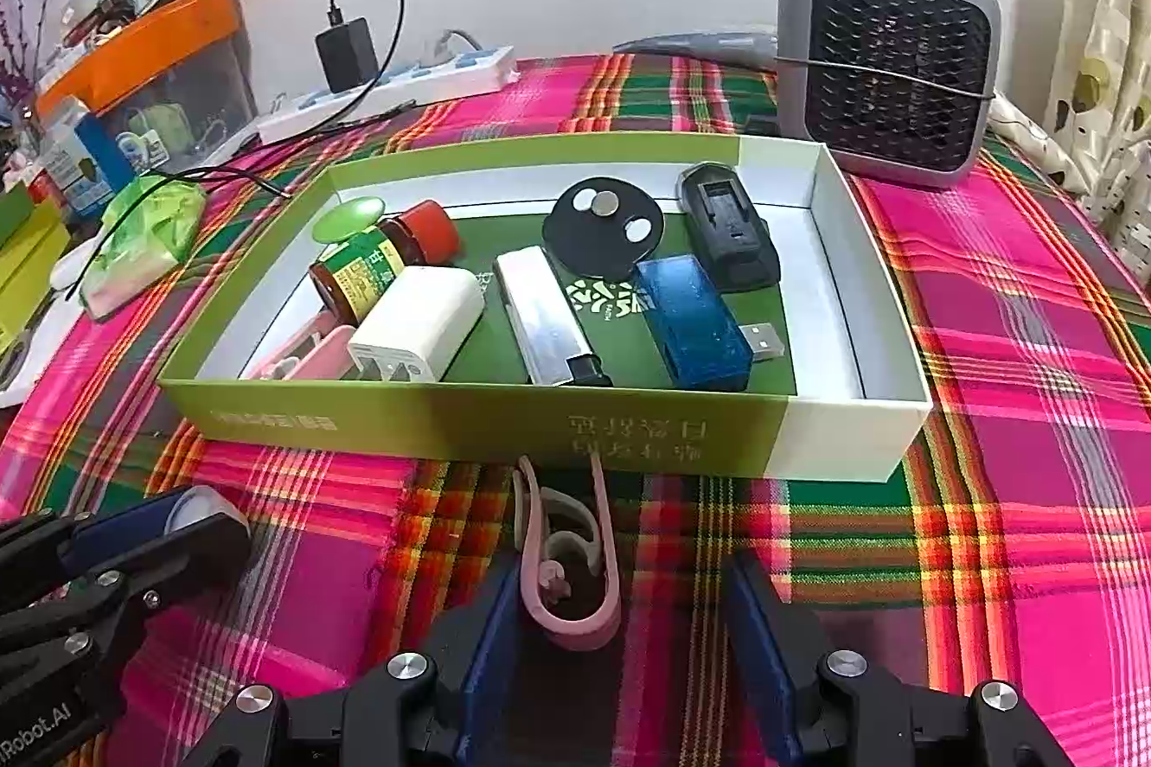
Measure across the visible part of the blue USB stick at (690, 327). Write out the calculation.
True size ≈ 2.5 cm
Edges: (656, 343), (729, 310)
Size in pixels = √((729 - 656)² + (343 - 310)²) = 80 px
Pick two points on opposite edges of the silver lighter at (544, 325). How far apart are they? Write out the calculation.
True size ≈ 2.0 cm
Edges: (516, 340), (572, 311)
Size in pixels = √((572 - 516)² + (340 - 311)²) = 63 px
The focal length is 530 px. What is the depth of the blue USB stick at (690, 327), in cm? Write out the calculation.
Distance from the camera = focal length × true size / size in pixels = 530 × 2.5 / 80 = 16.6 cm
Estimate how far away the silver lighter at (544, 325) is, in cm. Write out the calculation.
Distance from the camera = focal length × true size / size in pixels = 530 × 2.0 / 63 = 16.8 cm
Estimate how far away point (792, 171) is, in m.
0.204
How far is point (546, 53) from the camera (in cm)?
50.2
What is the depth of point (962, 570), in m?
0.119
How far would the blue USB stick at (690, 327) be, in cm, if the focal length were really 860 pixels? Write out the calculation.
Distance from the camera = focal length × true size / size in pixels = 860 × 2.5 / 80 = 26.9 cm
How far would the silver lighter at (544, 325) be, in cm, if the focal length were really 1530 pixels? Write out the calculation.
Distance from the camera = focal length × true size / size in pixels = 1530 × 2.0 / 63 = 48.6 cm
